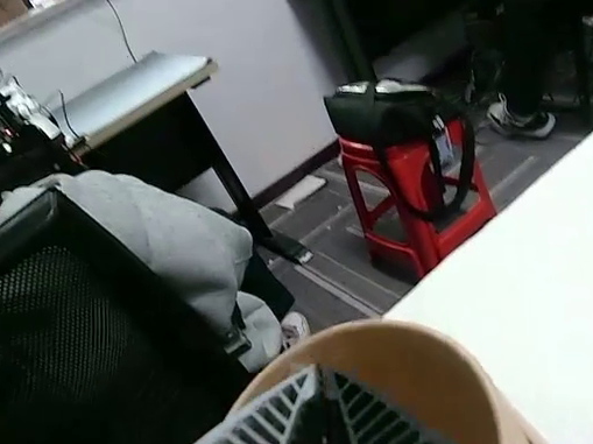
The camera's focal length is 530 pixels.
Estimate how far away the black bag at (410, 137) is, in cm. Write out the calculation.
Real span ≈ 22.5 cm
Edges: (381, 164), (449, 102)
Span in the image = √((449 − 381)² + (164 − 102)²) = 92 px
Distance from the camera = focal length × real span ÷ span in the image = 530 × 22.5 ÷ 92 = 129.6 cm
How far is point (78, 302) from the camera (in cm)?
48.8
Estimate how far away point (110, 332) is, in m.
0.52
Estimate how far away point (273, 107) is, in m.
2.15
